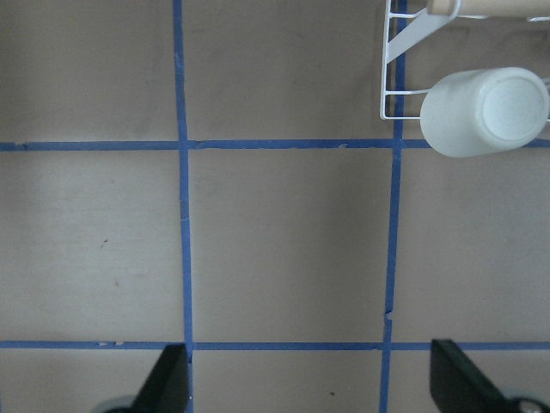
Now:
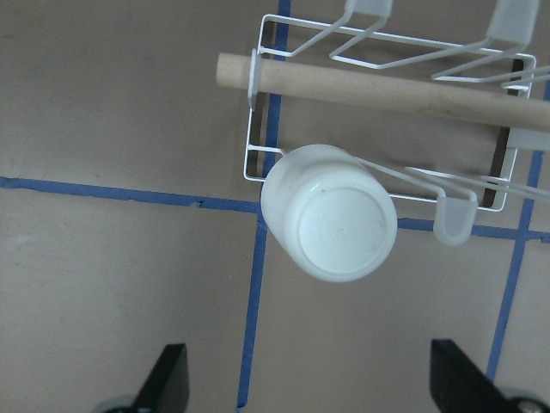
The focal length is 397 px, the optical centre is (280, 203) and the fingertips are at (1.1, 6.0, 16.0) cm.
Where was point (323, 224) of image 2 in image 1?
[499, 106]
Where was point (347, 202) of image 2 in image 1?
[514, 88]
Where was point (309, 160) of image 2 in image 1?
[467, 74]
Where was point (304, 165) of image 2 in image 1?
[467, 76]
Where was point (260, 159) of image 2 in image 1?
[392, 103]
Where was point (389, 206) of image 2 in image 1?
[543, 88]
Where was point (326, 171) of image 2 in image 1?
[493, 71]
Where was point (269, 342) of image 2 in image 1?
[408, 255]
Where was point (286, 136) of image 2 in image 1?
[412, 82]
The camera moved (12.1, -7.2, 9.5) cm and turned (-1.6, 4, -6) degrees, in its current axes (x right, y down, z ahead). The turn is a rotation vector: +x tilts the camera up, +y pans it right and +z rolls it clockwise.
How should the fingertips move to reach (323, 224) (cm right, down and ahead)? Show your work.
Match in image 1: (499, 106)
Lens distortion: small
With the camera's turn undone = (499, 106) rotated by (1.6, -4, 6) degrees = (475, 119)
Shift in x = 475 - 323 = 152 px
Pixels from centre = 475 - 280 = 195 px
Depth = (focal length * move right - pixels from centre * move ahead) / shift = (397 * 12.1 - 195 * 9.5) / 152 = (4803.7 - 1852.5) / 152 = 2951.2 / 152 = 19.4 cm
Right of the camera = (x - centre x) * depth / focal length = (323 - 280) * 19.4 / 397 = 2.1 cm
Down from the camera = (y - centre y) * depth / focal length = (224 - 203) * 19.4 / 397 = 1.0 cm
Offset = (right, down, depth) - fingertips = (2.1, 1.0, 19.4) - (1.1, 6.0, 16.0) = (1.0, -5.0, 3.4) cm
Between the fingers? no
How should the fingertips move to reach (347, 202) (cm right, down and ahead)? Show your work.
Match in image 1: (514, 88)
Lens distortion: small
With the camera's turn undone = (514, 88) rotated by (1.6, -4, 6) degrees = (490, 104)
Shift in x = 490 - 347 = 143 px
Pixels from centre = 490 - 280 = 210 px
Depth = (focal length * move right - pixels from centre * move ahead) / shift = (397 * 12.1 - 210 * 9.5) / 143 = (4803.7 - 1995) / 143 = 2808.7 / 143 = 19.6 cm
Right of the camera = (x - centre x) * depth / focal length = (347 - 280) * 19.6 / 397 = 3.3 cm
Down from the camera = (y - centre y) * depth / focal length = (202 - 203) * 19.6 / 397 = 0.0 cm
Offset = (right, down, depth) - fingertips = (3.3, 0.0, 19.6) - (1.1, 6.0, 16.0) = (2.2, -6.0, 3.6) cm
Between the fingers? no
